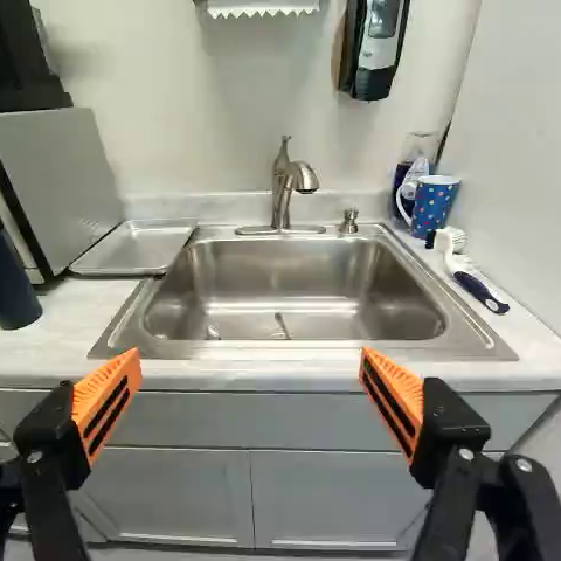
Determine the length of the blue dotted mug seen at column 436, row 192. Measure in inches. Around 5.0 in, longest side.
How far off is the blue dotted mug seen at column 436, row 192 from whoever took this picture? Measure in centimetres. Estimated at 64.5 cm.
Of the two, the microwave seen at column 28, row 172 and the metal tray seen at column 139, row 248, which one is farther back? The metal tray lies farther out.
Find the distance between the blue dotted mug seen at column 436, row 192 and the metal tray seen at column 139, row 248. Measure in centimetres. The distance is about 74.4 cm.
